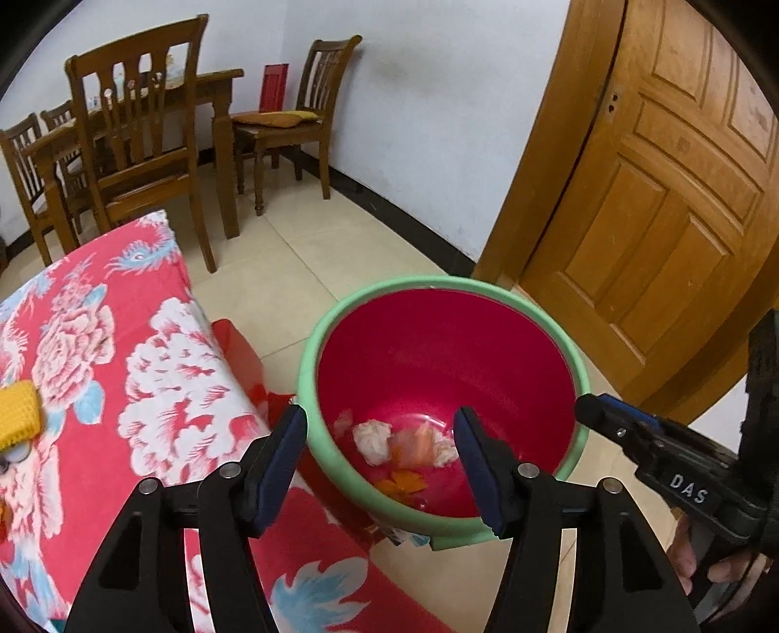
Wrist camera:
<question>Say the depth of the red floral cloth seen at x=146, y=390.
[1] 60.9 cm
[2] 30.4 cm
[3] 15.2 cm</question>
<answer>3</answer>
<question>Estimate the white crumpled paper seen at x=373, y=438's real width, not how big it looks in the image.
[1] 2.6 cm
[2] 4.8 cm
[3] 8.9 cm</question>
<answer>2</answer>
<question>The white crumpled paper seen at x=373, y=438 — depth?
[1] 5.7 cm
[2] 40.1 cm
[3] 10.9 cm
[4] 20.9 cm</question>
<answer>2</answer>
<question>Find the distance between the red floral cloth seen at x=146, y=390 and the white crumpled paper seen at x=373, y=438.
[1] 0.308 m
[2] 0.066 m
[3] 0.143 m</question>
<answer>1</answer>
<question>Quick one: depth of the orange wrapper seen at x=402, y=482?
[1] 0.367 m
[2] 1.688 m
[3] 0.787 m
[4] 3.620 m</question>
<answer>1</answer>
